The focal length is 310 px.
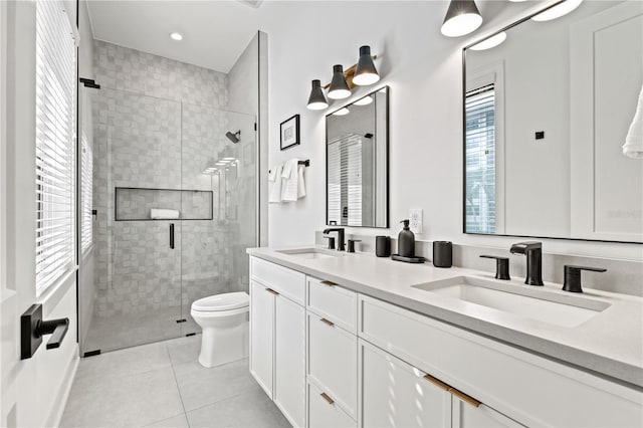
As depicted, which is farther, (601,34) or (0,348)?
(601,34)

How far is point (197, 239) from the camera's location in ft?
10.2

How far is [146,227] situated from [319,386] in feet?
7.73

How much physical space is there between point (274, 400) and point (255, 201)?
201 centimetres

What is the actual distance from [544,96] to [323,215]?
1.51 meters

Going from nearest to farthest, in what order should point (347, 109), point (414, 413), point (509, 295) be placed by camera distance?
point (414, 413) < point (509, 295) < point (347, 109)

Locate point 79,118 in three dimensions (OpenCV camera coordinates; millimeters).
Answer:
(-1757, -698, 2250)

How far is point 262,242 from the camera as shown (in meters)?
3.19

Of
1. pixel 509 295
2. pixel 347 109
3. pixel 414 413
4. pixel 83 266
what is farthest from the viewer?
pixel 83 266

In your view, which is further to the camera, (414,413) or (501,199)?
(501,199)

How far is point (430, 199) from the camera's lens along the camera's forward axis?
4.90ft

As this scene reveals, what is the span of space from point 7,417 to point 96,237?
8.59ft

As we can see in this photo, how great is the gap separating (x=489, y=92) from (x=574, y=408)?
1113 millimetres

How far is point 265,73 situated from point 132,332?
2767 millimetres

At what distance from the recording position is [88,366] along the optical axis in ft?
7.60

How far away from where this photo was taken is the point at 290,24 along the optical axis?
2729 mm

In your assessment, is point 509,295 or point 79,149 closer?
point 509,295

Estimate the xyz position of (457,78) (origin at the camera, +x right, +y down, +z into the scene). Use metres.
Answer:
(0.60, -0.60, 1.37)

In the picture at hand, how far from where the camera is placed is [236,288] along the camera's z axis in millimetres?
3240

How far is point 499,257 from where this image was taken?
1132 millimetres

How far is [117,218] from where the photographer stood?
9.01ft

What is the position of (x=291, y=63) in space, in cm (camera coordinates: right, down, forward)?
(-26, -133, 274)

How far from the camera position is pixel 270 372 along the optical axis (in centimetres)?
172
